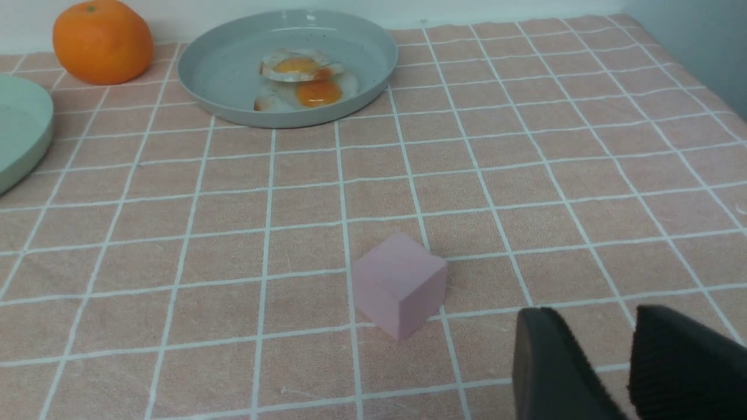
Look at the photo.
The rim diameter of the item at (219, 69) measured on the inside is 17.3 cm.
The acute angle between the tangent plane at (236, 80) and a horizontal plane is 0°.
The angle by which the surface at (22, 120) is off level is 11°.
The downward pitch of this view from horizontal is 43°.
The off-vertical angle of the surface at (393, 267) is 89°.
